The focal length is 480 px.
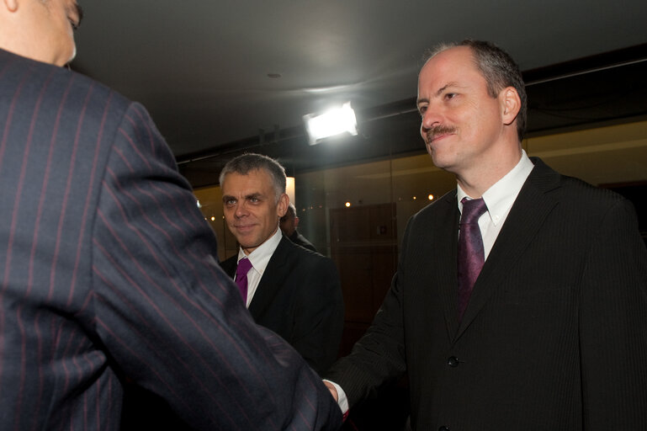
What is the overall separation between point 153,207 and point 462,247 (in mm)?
1088

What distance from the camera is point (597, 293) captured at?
4.01 feet

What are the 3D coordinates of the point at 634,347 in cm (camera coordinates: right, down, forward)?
(77, 33, 119)

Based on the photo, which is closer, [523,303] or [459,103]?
[523,303]

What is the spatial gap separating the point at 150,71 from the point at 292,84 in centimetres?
138

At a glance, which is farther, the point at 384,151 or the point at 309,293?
the point at 384,151

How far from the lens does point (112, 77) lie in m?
4.57

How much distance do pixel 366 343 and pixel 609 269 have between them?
0.81m

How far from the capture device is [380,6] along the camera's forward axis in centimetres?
331

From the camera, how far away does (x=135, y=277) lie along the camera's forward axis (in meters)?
0.62

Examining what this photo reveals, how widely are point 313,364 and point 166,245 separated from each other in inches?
56.8

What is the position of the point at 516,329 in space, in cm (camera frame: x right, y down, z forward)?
(51, 30, 127)

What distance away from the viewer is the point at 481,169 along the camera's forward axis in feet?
5.07

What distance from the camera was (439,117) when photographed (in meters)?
1.59

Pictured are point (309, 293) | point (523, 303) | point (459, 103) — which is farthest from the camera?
point (309, 293)

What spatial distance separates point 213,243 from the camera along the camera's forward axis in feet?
2.49

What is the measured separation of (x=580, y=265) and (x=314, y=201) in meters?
6.09

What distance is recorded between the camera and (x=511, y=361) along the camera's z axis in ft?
4.13

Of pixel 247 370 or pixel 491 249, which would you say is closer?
pixel 247 370

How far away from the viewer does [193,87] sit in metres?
4.94

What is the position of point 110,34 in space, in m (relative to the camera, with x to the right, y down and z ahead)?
(-1.66, -1.40, 3.72)

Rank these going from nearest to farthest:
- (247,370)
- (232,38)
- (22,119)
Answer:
1. (22,119)
2. (247,370)
3. (232,38)

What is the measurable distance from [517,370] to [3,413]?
1131 mm
